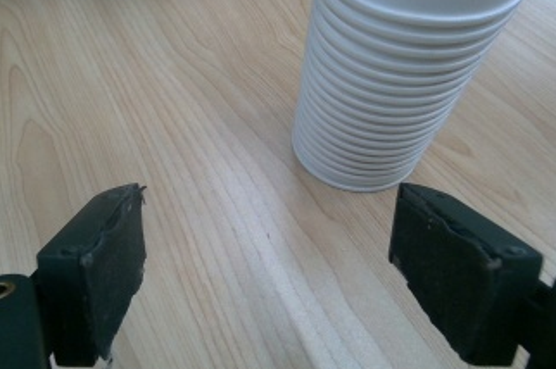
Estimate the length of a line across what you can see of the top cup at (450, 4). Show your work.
Actual span: about 5.5 cm
Edge pixels: (347, 4), (517, 4)
Span in pixels = 517 - 347 = 170 px
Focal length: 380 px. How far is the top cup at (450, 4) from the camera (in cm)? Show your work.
Depth = focal length * actual span / span in pixels = 380 * 5.5 / 170 = 12.3 cm
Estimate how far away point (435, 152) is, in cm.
21.5
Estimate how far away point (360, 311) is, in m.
0.17
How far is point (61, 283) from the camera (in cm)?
6.6
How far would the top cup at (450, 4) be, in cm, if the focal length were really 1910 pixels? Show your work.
Depth = focal length * actual span / span in pixels = 1910 * 5.5 / 170 = 61.8 cm
